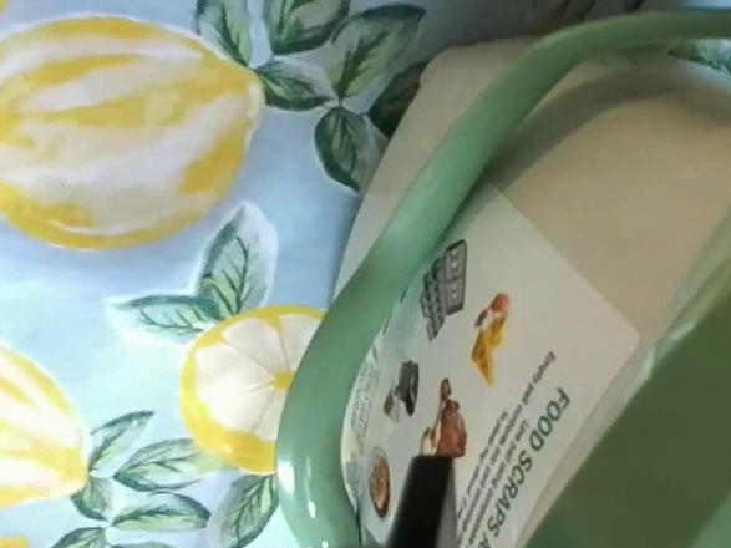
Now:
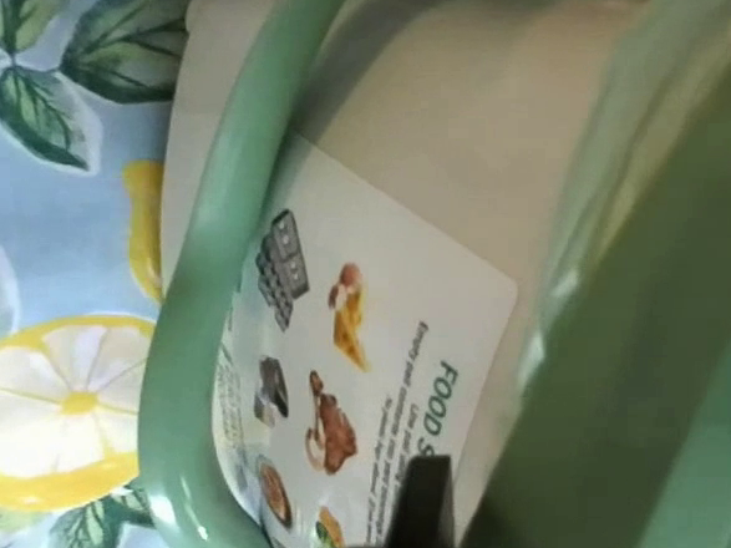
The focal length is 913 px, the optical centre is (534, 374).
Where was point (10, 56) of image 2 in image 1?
[339, 99]
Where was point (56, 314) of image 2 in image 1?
[297, 301]
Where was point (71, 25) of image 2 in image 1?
[386, 81]
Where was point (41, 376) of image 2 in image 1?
[269, 348]
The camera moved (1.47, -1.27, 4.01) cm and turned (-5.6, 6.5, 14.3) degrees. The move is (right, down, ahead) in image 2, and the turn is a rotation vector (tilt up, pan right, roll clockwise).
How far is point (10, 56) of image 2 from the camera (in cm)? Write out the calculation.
Match in image 1: (339, 99)
Lens distortion: small
Corrected for the turn = (339, 99) rotated by (5.6, -6.5, -14.3) degrees = (141, 62)
Parallax in x = 141 - 10 = 131 px
Pixels from centre = 141 - 534 = -393 px
Depth = (focal length * move right - pixels from centre * move ahead) / parallax = (913 * 1.47 - (-393) * 4.01) / 131 = (1342.11 - (-1575.93)) / 131 = 2918.04 / 131 = 22.3 cm
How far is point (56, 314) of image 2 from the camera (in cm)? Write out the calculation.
Match in image 1: (297, 301)
Lens distortion: small
Corrected for the turn = (297, 301) rotated by (5.6, -6.5, -14.3) degrees = (158, 284)
Parallax in x = 158 - 56 = 102 px
Pixels from centre = 158 - 534 = -376 px
Depth = (focal length * move right - pixels from centre * move ahead) / parallax = (913 * 1.47 - (-376) * 4.01) / 102 = (1342.11 - (-1507.76)) / 102 = 2849.87 / 102 = 27.9 cm
